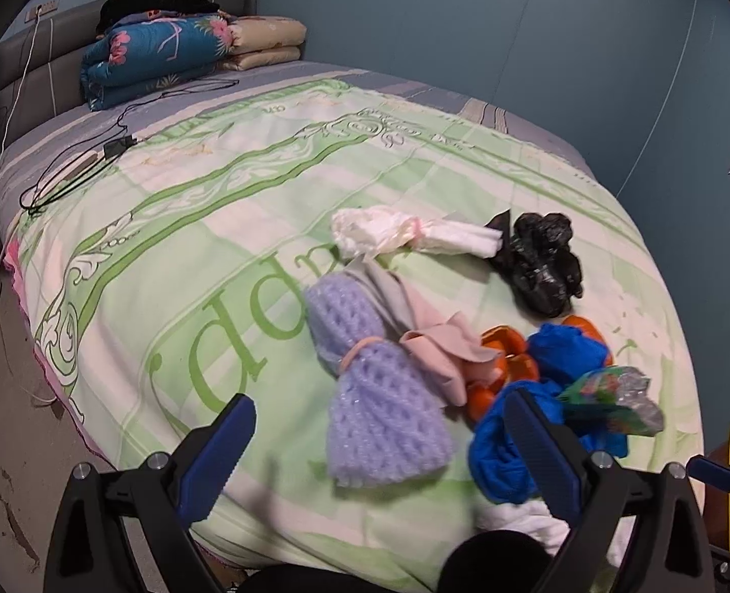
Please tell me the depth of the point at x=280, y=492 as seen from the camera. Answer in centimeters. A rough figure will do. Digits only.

13

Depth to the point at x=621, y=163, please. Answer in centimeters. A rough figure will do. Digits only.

113

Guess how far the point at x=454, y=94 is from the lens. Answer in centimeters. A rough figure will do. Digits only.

131

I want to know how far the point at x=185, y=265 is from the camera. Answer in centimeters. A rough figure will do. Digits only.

21

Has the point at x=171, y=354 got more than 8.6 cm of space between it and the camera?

Yes

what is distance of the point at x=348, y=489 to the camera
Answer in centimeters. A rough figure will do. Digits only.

14

